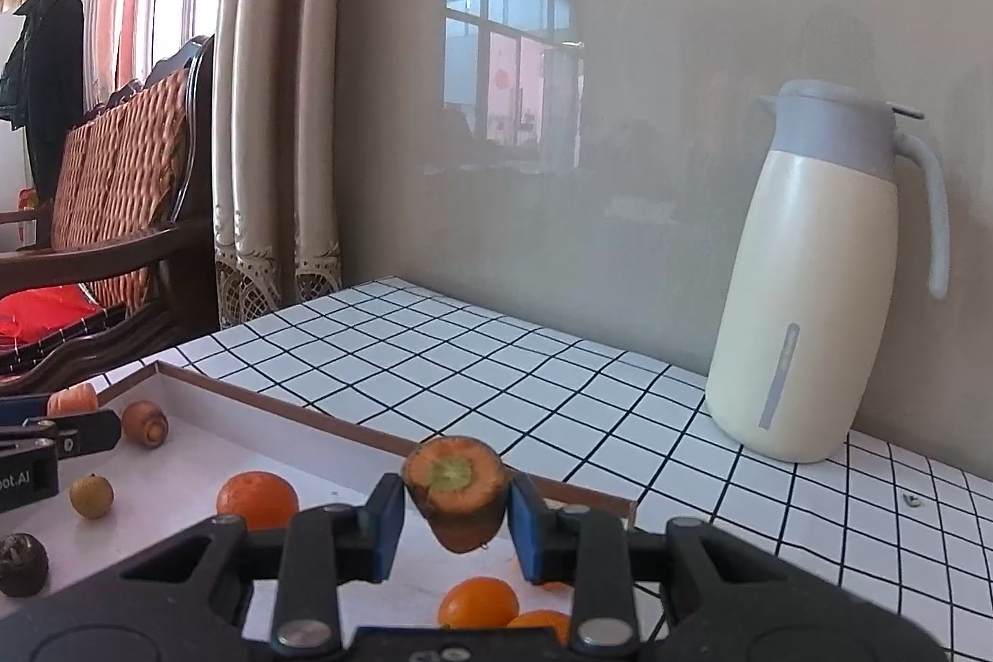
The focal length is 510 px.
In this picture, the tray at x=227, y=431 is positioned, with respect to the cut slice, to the left.
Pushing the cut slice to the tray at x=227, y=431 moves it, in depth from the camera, farther
